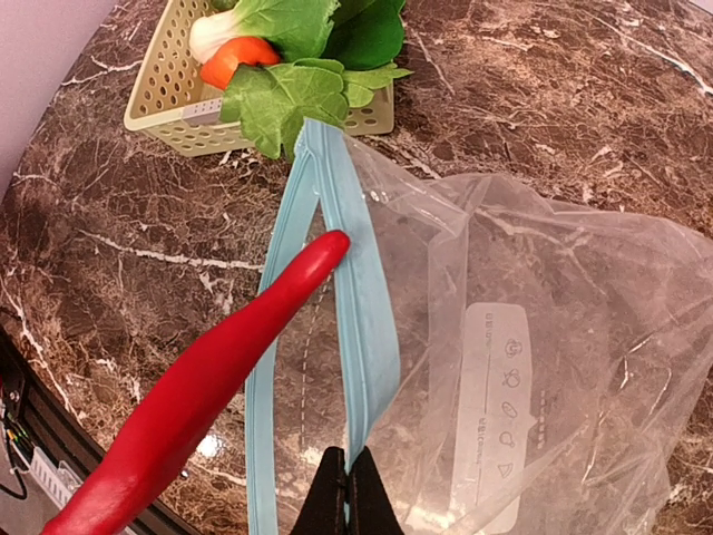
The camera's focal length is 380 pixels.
the surface at (x=430, y=76) distance from viewpoint (m) = 0.289
camera range to the surface at (x=147, y=78) (m) = 0.265
the surface at (x=280, y=39) distance to camera (m) = 0.208
far object the surface at (x=182, y=424) vs the surface at (x=220, y=36) = surface at (x=220, y=36)
the surface at (x=545, y=54) camera depth (m) = 0.269
viewer distance to the surface at (x=528, y=98) (m) = 0.265
